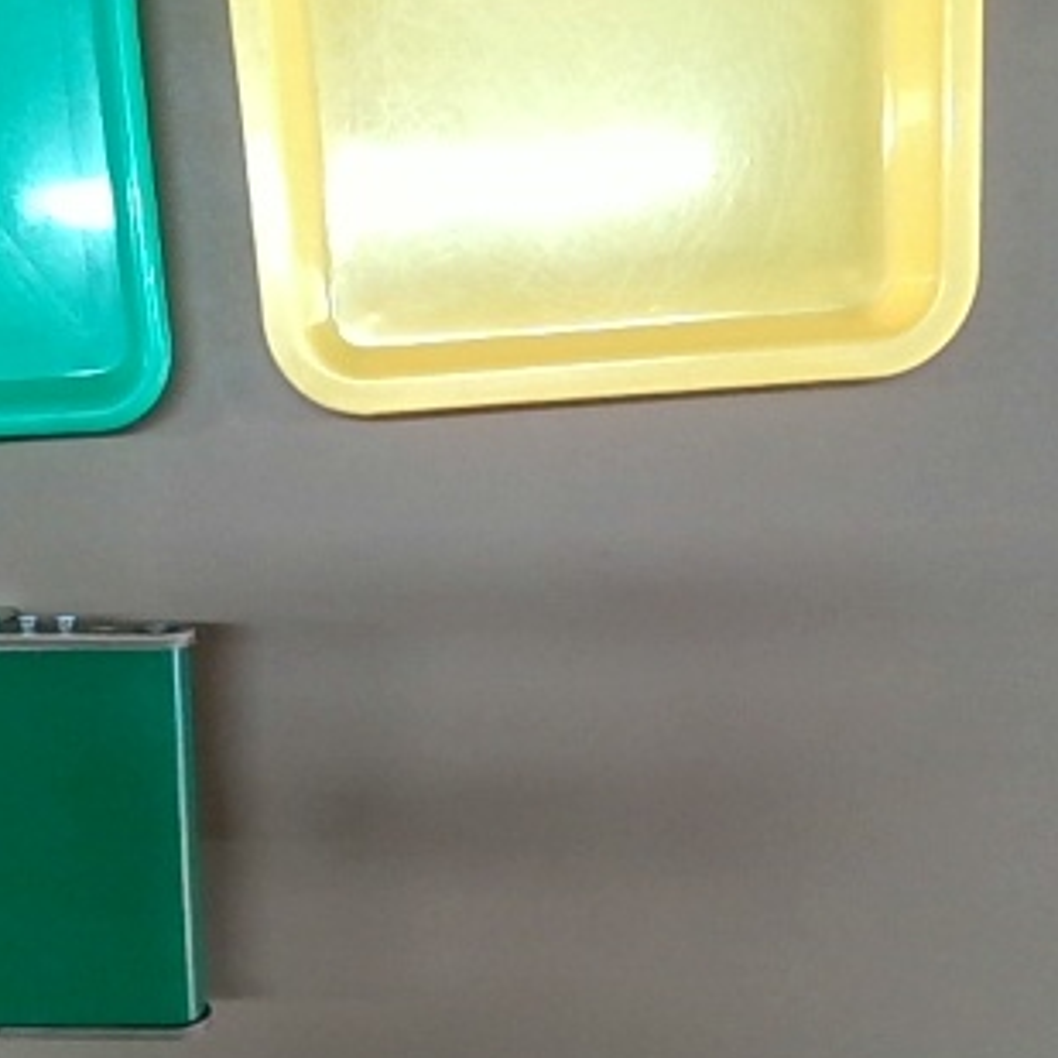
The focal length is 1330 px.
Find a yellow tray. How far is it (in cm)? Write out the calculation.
Pixel: (614, 121)
Endpoints: (248, 130), (977, 130)
Span in the image = 977 − 248 = 729 px
True span ≈ 26.7 cm
Depth = focal length × true span ÷ span in the image = 1330 × 26.7 ÷ 729 = 48.7 cm
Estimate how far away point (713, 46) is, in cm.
49.3
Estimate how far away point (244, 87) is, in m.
0.487
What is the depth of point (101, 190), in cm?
50.7
